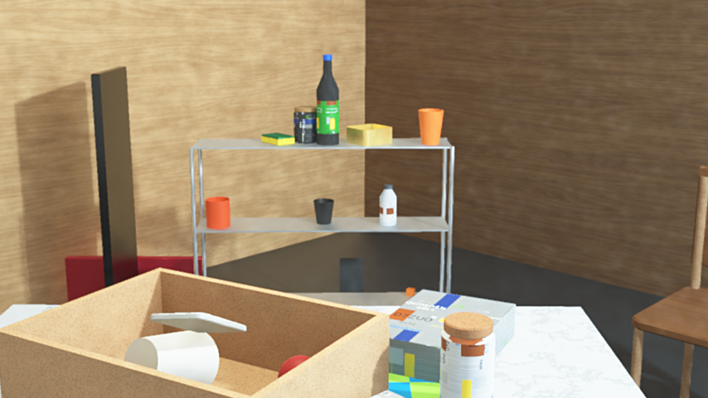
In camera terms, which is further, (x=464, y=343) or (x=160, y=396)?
(x=464, y=343)

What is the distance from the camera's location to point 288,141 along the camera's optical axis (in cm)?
295.0

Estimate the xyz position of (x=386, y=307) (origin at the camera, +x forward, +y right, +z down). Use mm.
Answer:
(1517, 57, 189)

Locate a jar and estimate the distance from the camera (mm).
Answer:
(467, 362), 1090 mm

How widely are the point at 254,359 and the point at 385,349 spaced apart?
223 mm

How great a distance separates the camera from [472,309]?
134.5 cm

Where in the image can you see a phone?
(198, 322)

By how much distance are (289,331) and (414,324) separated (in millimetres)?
192

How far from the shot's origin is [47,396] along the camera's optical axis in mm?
1055

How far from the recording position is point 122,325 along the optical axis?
1262mm

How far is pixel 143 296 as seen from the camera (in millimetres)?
1293

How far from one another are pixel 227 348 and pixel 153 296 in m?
0.142

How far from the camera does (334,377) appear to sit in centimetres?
103.0

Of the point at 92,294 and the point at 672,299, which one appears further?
the point at 672,299

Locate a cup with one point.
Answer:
(177, 355)

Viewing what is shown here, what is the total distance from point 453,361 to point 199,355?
1.082ft

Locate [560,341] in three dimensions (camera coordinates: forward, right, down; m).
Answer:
(1.367, 0.325, 0.224)

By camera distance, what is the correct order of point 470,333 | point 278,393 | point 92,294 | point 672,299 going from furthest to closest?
point 672,299 > point 92,294 > point 470,333 > point 278,393

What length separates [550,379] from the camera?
1.230 m

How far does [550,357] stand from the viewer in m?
1.304
